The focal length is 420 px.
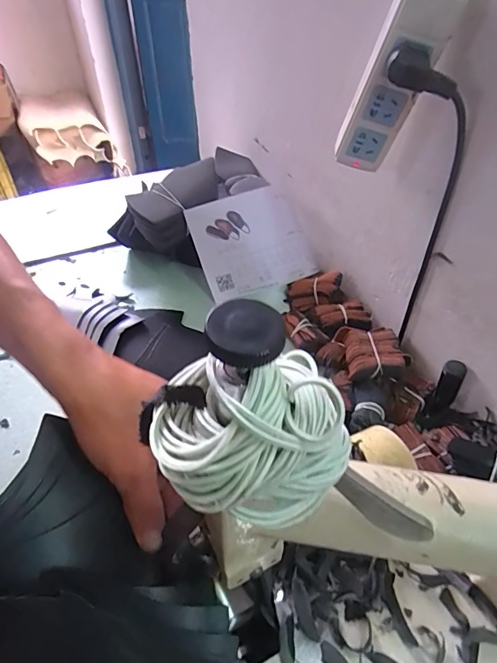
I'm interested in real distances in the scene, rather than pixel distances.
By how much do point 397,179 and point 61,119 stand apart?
6.711 feet

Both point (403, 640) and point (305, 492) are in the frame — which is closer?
point (305, 492)

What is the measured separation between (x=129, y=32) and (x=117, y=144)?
465 mm

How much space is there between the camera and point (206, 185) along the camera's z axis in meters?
0.626

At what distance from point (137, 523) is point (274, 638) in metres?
0.108

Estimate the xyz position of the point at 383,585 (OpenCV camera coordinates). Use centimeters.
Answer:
(8.4, 15.8, 26.5)

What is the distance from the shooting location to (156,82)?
1.861m

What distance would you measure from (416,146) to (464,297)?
6.49 inches

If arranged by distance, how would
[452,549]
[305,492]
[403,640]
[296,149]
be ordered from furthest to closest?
[296,149] > [403,640] > [452,549] > [305,492]

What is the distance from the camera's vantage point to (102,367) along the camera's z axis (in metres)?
0.263

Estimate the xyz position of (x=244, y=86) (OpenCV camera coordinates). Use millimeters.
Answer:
(-7, -427, 743)

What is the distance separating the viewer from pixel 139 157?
2136 mm

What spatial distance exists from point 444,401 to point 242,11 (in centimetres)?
65.0

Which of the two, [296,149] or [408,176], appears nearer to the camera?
[408,176]

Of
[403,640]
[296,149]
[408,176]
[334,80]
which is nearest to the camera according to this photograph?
[403,640]

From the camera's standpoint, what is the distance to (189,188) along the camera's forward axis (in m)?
0.629

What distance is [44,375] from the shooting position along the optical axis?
0.259 meters

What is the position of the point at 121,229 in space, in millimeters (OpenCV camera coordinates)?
(-203, -161, 673)

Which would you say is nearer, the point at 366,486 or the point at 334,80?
the point at 366,486

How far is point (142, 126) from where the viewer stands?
2024 millimetres

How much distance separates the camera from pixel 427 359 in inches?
20.75

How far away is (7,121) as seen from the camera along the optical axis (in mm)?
1863

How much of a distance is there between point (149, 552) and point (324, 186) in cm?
50.6
